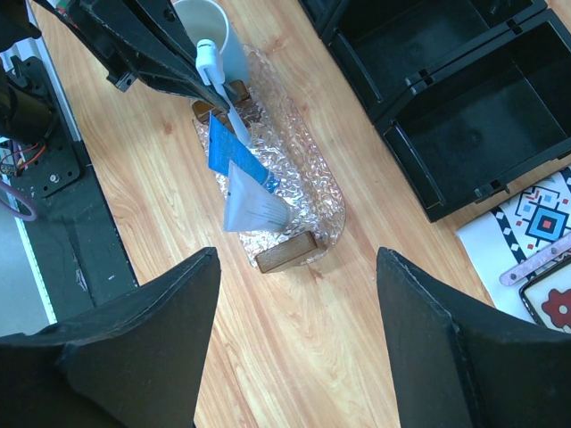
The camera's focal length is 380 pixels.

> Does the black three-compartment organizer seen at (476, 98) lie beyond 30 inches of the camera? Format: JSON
{"answer": false}
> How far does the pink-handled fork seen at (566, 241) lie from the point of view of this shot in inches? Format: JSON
{"answer_in": 14.5}
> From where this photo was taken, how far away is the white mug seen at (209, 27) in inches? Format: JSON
{"answer_in": 16.2}
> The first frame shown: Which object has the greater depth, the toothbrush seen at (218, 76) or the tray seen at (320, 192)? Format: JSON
{"answer": "tray"}
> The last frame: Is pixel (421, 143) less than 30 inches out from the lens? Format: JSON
{"answer": true}
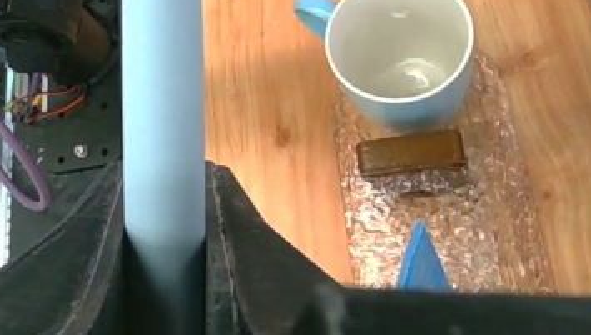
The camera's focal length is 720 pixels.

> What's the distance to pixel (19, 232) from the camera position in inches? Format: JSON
{"answer_in": 22.3}
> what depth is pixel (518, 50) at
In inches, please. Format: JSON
{"answer_in": 20.4}
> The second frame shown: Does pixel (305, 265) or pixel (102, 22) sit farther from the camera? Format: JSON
{"answer": "pixel (102, 22)"}
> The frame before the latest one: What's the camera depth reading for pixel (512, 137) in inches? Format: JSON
{"answer_in": 15.7}
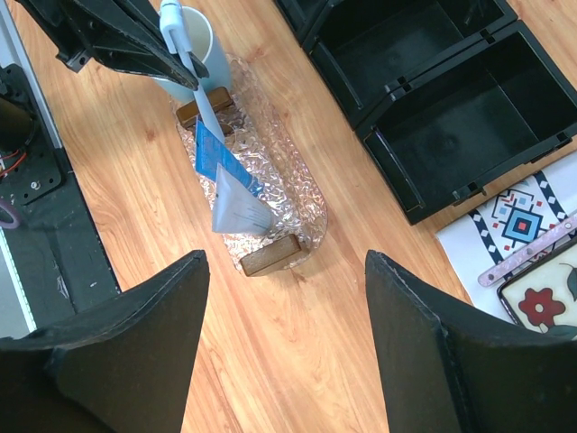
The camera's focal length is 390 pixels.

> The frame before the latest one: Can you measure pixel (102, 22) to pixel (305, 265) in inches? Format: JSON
{"answer_in": 20.5}
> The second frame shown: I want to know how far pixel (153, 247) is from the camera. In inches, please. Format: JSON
{"answer_in": 4.1}
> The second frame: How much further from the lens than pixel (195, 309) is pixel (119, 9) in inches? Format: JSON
{"answer_in": 18.9}
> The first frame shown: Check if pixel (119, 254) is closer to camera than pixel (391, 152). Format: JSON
{"answer": false}
